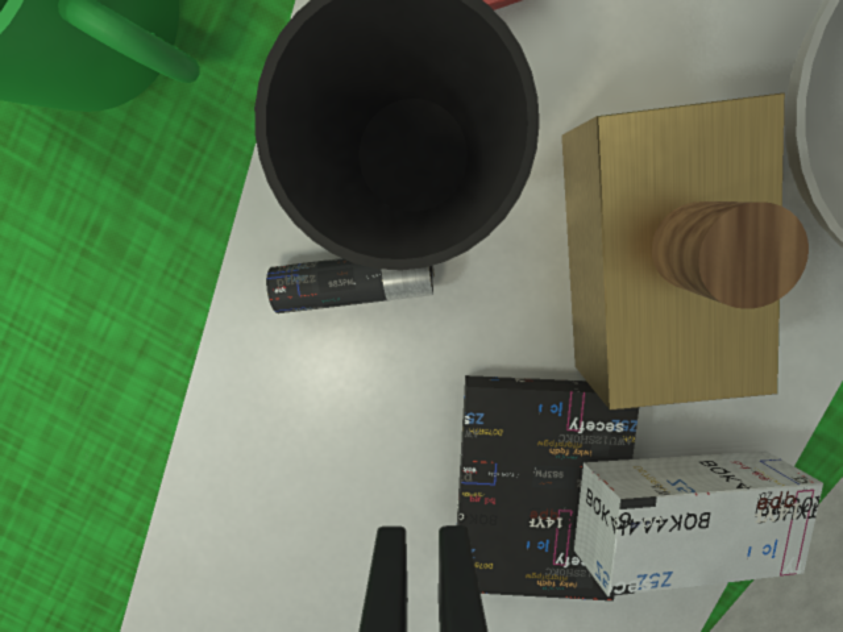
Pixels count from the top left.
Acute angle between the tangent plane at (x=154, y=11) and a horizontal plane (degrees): 86
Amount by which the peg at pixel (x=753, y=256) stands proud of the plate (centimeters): 3.5
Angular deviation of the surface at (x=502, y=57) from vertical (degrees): 7
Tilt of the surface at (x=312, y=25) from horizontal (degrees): 82
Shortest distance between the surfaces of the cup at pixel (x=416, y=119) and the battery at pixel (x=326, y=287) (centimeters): 1.1
